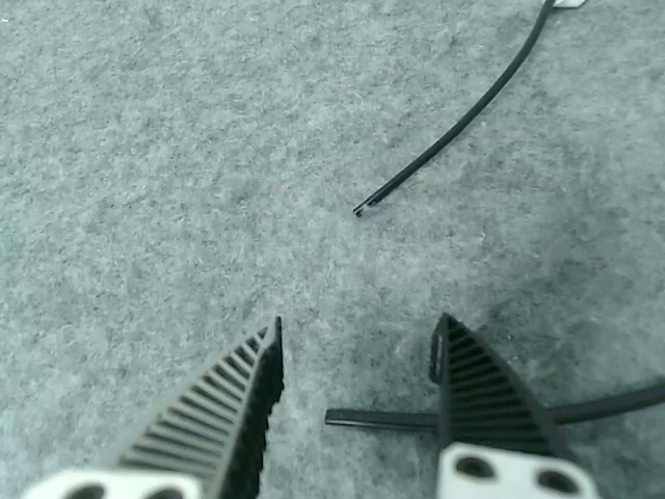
(1) Pick the nearer of the point at (330, 348) and the point at (549, 468).
Solution: the point at (549, 468)
(2) what is distance of the point at (393, 171) to the camera
In metres, please. A rough figure will do.
Solution: 0.20 metres
(3) Depth comparison between the point at (421, 134) and the point at (549, 362): which is farther?
Solution: the point at (421, 134)
(4) Check whether the point at (419, 434) lies at a greater depth than the point at (139, 483).
Solution: yes
(5) Estimate the distance that separates the point at (419, 434) and the point at (393, 171). In metres, please. A rough figure will do.
Solution: 0.10 metres
(6) how far is the point at (421, 134) from the point at (549, 468) in real life
In metres, please. A rough figure will do.
Solution: 0.15 metres
